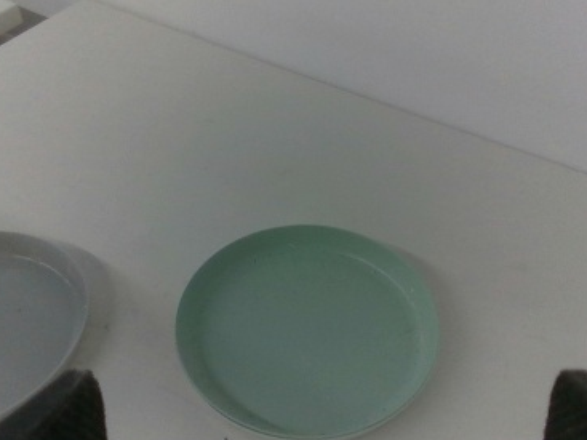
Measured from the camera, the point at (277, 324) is 54 centimeters away.
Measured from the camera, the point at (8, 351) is 52 centimeters away.
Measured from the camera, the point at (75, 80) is 75 centimeters away.
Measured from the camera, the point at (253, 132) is 69 centimeters away.
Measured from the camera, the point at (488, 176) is 65 centimeters away.
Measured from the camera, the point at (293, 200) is 63 centimeters away.
